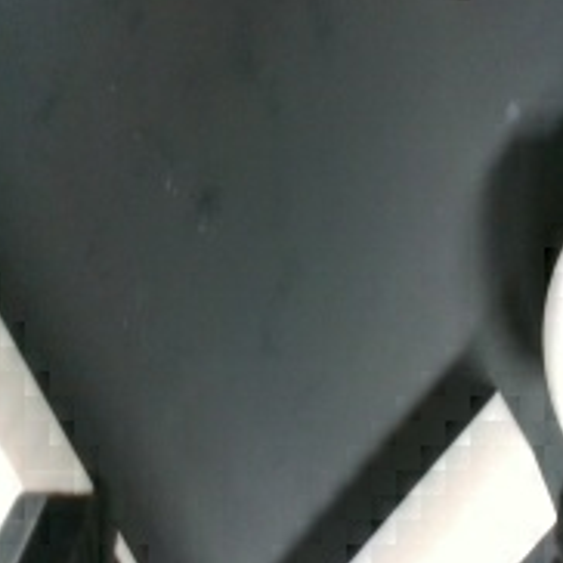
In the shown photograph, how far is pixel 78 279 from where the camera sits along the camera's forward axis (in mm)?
196

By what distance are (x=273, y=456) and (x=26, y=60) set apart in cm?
12.8

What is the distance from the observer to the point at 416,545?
0.631 ft

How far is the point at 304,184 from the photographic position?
19.0 cm

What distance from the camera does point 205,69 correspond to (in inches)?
7.20

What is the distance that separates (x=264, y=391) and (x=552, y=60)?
0.135 m

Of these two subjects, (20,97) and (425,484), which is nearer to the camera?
(20,97)

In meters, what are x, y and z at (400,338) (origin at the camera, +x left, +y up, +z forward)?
(-0.050, -0.013, 0.201)

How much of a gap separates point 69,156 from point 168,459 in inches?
3.11

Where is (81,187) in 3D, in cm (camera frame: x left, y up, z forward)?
(7.6, 2.0, 19.0)

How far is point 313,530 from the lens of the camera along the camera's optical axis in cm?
21.6

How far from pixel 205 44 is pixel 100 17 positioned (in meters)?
0.038

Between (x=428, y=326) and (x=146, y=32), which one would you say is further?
(x=428, y=326)

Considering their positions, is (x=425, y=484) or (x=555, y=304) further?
(x=425, y=484)

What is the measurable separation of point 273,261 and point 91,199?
0.233 ft

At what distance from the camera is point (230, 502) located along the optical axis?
0.701ft

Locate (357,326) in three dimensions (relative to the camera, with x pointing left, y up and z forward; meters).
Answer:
(-0.031, -0.010, 0.200)

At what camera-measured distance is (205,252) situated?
7.66 inches

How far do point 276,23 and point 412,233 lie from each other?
0.232 ft

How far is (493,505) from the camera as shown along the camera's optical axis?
7.07 inches

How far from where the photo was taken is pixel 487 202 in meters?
0.192
